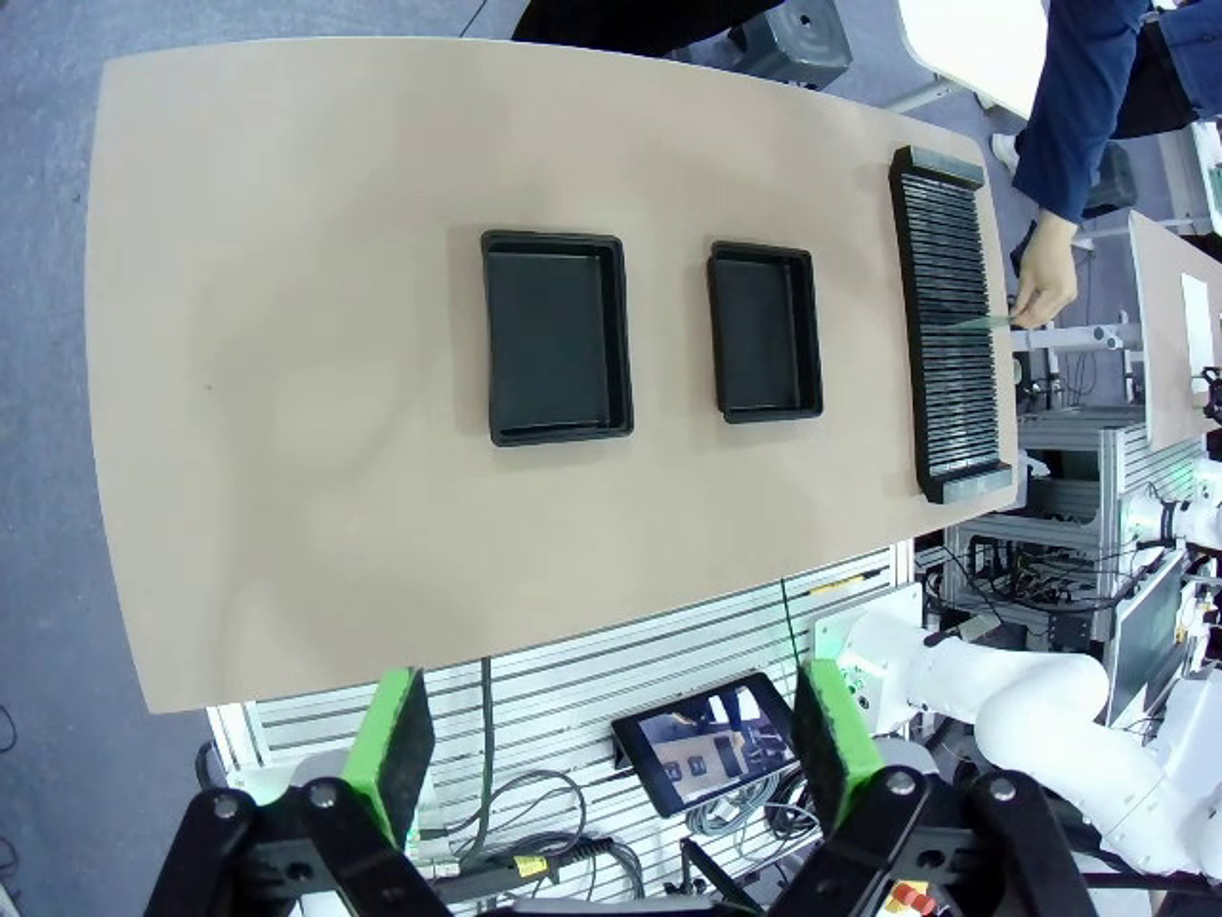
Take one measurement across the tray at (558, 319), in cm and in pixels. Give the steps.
Actual span ≈ 12.6 cm
Edges: (491, 339), (625, 333)
Apparent span = √((625 - 491)² + (339 - 333)²) = 134 px
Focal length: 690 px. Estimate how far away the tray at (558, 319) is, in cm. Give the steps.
Depth = focal length × actual span / apparent span = 690 × 12.6 / 134 = 64.9 cm
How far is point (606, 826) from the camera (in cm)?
85.3
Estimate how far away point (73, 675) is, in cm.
110.2
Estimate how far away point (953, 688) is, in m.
0.819
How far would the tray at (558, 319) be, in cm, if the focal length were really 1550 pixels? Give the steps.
Depth = focal length × actual span / apparent span = 1550 × 12.6 / 134 = 145.7 cm
